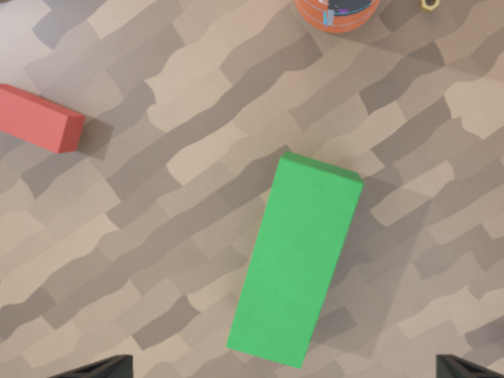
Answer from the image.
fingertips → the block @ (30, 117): 23.0 centimeters
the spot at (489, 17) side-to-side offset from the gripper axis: right by 11.3 centimeters
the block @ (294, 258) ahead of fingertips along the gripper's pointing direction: 11.1 centimeters
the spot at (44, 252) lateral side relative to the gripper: left
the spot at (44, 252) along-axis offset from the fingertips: 16.2 centimeters
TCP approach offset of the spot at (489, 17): 13.2 centimeters
